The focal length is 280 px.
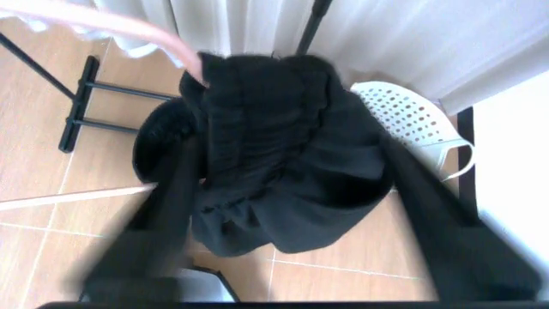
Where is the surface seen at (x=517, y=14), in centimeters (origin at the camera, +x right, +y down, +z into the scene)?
(70.4, -39.5, 79.4)

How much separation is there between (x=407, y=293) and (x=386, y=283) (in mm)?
98

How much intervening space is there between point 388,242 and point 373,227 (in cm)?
8.7

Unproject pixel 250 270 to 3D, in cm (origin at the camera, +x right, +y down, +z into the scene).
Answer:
(-8.2, 44.5, 104.0)

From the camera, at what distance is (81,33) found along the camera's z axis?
1.110 m

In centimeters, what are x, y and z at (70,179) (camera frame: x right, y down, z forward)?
(-72.4, 10.0, 98.8)

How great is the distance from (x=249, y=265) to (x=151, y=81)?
0.827 meters

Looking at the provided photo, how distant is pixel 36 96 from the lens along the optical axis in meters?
1.033

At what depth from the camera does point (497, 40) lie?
903mm

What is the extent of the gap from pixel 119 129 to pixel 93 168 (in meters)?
0.170

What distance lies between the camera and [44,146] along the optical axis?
997 mm

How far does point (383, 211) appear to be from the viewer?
1.189 meters

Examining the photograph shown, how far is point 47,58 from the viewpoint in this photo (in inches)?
42.16

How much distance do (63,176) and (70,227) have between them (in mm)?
186

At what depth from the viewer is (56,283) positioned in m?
0.908

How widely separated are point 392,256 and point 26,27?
1.740 metres

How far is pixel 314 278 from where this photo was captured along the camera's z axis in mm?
1078

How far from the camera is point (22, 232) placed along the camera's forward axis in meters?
0.923
